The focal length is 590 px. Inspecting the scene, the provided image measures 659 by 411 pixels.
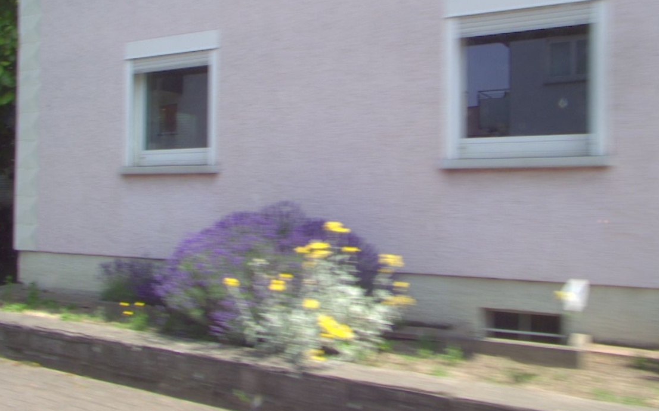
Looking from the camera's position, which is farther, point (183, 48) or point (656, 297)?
point (183, 48)

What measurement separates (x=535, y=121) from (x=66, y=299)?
6320 mm

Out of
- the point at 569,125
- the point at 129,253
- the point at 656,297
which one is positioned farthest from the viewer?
the point at 569,125

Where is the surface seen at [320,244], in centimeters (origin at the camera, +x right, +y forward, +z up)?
(-5, 386, -25)

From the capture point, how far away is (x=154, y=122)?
23.1 ft

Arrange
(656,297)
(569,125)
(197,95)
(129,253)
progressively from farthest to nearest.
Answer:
(197,95)
(569,125)
(129,253)
(656,297)

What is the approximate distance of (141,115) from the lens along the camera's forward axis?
677 centimetres

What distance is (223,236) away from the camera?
16.0 feet

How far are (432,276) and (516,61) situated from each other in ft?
13.9

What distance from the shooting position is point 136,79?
22.1ft

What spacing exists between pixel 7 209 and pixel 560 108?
12.2m

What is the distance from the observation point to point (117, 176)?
671cm

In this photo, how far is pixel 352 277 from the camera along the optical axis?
4.42 metres

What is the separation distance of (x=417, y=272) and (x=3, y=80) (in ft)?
18.9

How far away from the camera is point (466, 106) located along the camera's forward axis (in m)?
5.00

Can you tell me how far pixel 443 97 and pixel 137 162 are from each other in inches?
144

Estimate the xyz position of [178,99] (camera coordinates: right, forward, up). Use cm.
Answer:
(-249, 970, 168)

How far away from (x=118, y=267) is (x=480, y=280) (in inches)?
141

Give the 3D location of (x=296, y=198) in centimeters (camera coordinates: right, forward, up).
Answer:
(-32, 568, 7)

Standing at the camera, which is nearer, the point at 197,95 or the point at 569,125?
the point at 569,125

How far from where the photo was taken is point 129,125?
262 inches

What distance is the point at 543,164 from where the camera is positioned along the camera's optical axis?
15.0 feet

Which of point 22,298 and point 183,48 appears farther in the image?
point 22,298
